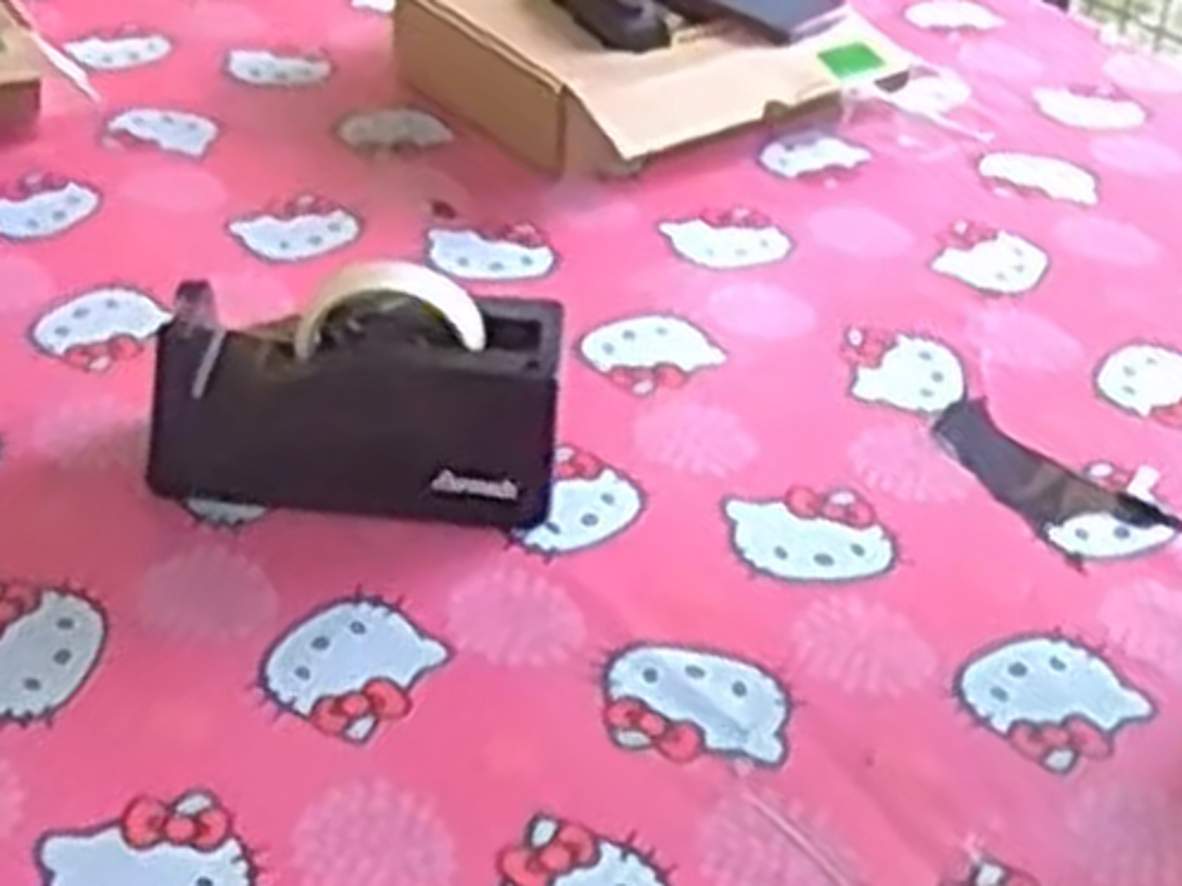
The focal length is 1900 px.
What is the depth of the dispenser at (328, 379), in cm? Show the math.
Edges: (154, 369), (558, 406)
True span ≈ 20.1 cm
Span in the image = √((558 − 154)² + (406 − 369)²) = 406 px
Depth = focal length × true span / span in the image = 1900 × 20.1 / 406 = 94.1 cm
